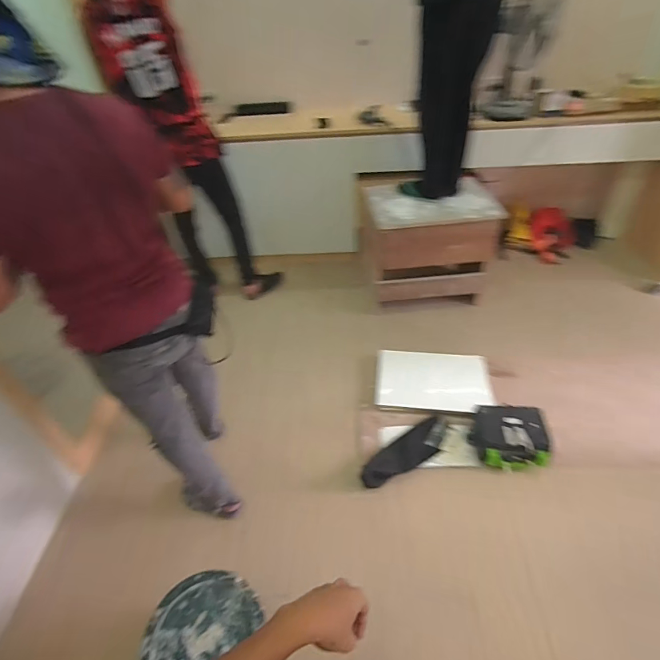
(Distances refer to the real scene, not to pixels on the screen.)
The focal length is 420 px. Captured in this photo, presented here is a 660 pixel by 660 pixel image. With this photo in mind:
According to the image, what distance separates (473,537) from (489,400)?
0.603 m

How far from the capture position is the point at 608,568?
4.616 feet

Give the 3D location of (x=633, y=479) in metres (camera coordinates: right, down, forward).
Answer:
(1.198, 0.590, 1.656)

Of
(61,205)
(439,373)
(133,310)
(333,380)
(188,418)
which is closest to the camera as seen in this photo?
(61,205)

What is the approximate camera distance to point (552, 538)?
146.9 centimetres

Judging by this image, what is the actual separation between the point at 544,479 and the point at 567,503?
4.07 inches

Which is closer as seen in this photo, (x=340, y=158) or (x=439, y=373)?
(x=439, y=373)

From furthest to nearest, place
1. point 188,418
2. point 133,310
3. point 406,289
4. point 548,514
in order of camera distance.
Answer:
point 406,289 → point 548,514 → point 188,418 → point 133,310

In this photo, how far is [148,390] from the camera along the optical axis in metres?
1.227

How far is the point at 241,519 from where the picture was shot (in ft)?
5.183

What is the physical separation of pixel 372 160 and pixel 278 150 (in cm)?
55.3

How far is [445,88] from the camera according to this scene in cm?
191.0

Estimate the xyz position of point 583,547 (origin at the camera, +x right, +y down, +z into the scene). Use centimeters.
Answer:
(87.5, 75.0, 144.7)

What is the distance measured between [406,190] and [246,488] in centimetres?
169.4

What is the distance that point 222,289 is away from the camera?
2565mm

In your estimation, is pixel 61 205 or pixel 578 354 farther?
pixel 578 354

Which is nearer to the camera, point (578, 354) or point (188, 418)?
point (188, 418)

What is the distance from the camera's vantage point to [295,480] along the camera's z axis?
5.523ft

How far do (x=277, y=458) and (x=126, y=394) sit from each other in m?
0.759

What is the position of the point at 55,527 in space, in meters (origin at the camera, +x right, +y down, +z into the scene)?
(-1.066, 0.766, 1.627)

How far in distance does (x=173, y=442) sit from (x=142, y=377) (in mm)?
259

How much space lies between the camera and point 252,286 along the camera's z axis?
2.682 m

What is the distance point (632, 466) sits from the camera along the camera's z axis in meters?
1.678
